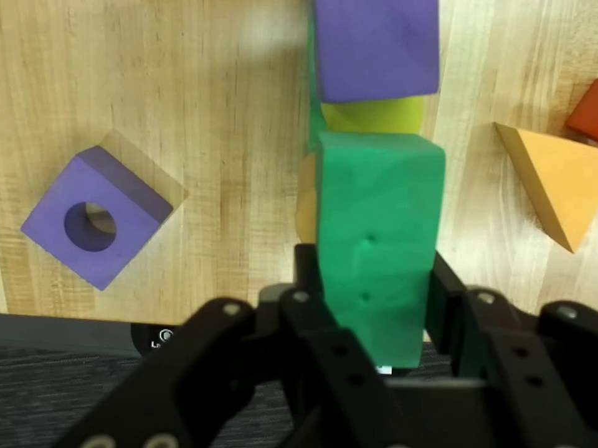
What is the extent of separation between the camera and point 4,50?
0.322 meters

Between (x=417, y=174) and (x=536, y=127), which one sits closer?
(x=417, y=174)

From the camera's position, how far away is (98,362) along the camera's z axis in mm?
1609

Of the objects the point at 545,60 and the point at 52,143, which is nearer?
the point at 545,60

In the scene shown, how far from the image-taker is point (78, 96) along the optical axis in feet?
1.089

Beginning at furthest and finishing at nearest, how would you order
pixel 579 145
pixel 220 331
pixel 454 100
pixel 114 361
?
1. pixel 114 361
2. pixel 454 100
3. pixel 579 145
4. pixel 220 331

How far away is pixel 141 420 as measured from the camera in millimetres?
80

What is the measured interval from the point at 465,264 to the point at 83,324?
1511 millimetres

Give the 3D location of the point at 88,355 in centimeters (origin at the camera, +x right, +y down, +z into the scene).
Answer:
(-75.0, 46.9, 160.0)

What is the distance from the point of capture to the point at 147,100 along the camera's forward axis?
33.2 cm

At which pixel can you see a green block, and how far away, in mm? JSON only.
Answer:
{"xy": [379, 198], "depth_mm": 143}

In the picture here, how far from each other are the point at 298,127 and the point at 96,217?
17.7 centimetres

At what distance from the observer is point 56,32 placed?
31.8 centimetres

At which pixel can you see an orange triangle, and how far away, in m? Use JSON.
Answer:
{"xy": [567, 181], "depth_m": 0.310}

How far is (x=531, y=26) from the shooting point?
0.314 meters

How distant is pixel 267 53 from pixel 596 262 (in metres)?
0.303

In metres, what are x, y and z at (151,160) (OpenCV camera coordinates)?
(-0.113, -0.049, 0.347)

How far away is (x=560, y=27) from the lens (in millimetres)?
314

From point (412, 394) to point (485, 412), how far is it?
1.3 centimetres
